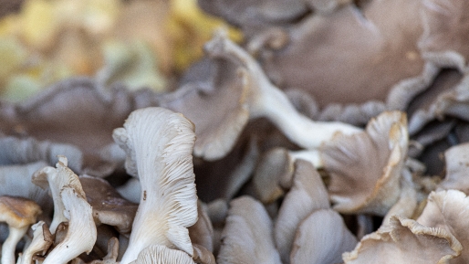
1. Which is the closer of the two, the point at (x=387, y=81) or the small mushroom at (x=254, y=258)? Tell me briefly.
It looks like the small mushroom at (x=254, y=258) is nearer.
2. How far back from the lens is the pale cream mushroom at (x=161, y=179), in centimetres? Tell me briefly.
Around 40.1 cm.
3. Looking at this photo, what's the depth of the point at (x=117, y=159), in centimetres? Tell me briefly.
About 50.3 cm from the camera.
